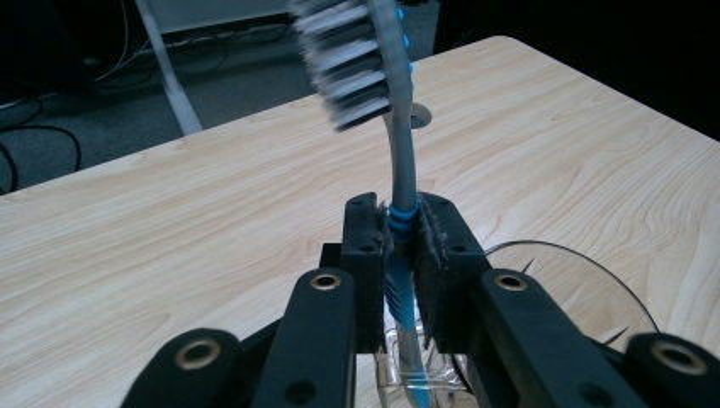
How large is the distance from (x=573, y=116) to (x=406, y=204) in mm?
393

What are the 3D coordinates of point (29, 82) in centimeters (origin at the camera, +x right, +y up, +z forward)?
(-117.3, 43.2, 130.2)

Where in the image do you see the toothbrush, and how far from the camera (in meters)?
(399, 194), 0.095 meters

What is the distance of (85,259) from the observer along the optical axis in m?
0.261

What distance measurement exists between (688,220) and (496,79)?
0.799 feet

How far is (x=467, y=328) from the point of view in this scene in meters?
0.079

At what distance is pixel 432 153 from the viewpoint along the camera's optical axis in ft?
1.156

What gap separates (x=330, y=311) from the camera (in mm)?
64

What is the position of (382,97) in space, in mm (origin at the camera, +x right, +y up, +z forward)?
(5, 22, 78)

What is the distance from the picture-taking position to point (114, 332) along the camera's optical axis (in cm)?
22.8

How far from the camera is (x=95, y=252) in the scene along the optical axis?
265mm

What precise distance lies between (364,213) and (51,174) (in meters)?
1.461

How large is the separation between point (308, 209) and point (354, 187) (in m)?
0.045

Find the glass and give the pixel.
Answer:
[585, 281]

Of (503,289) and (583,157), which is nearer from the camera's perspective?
(503,289)

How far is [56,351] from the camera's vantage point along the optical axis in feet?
0.720

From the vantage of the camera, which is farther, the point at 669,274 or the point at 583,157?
the point at 583,157

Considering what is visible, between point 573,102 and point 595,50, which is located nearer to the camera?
point 573,102

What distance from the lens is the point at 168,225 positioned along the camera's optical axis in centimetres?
28.4
